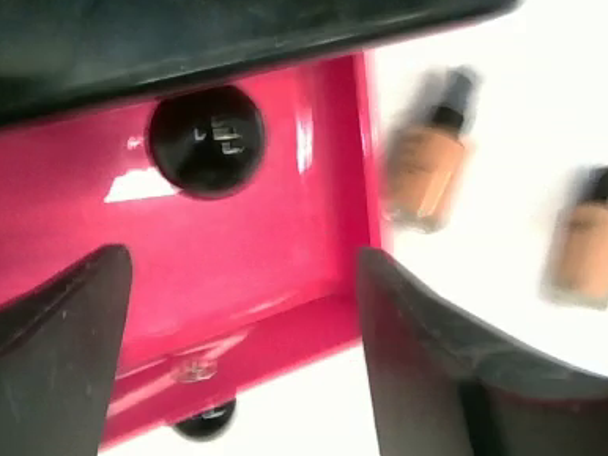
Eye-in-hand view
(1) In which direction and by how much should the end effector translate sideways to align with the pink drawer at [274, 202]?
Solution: 0.4 in to the right
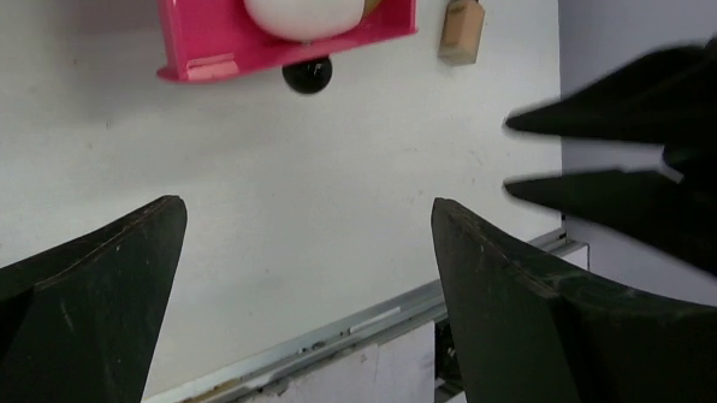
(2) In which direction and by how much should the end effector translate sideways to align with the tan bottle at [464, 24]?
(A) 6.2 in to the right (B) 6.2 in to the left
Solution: A
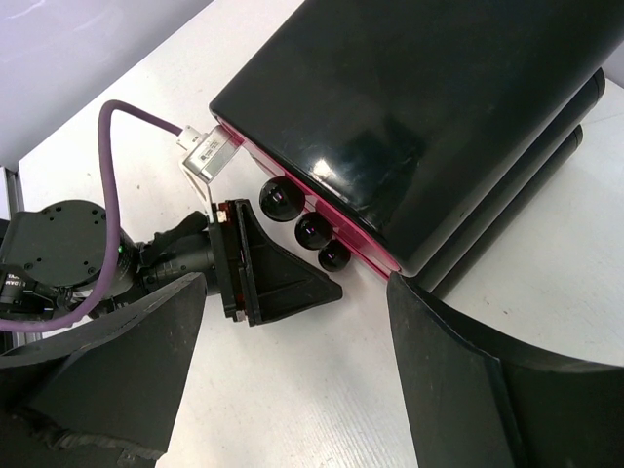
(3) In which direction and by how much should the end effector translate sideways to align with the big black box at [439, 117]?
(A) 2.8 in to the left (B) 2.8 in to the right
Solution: B
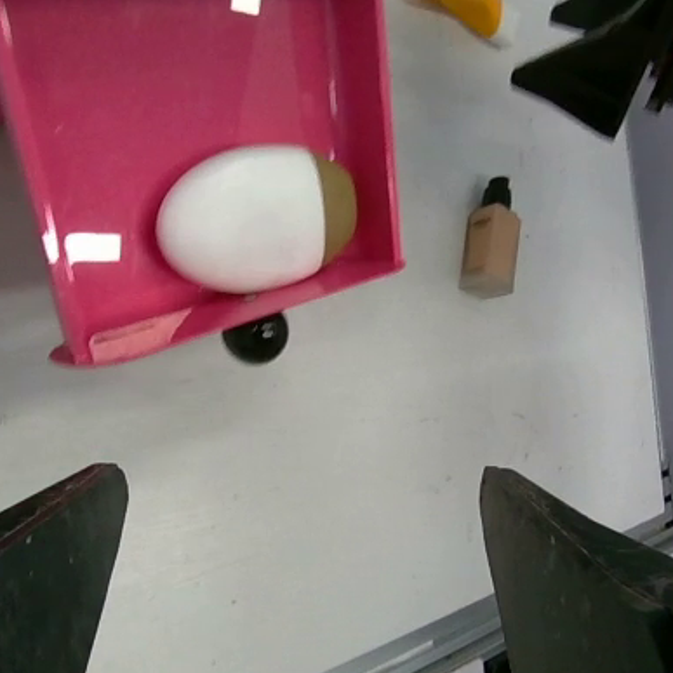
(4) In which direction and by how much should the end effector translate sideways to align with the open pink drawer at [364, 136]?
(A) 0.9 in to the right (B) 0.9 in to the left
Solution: A
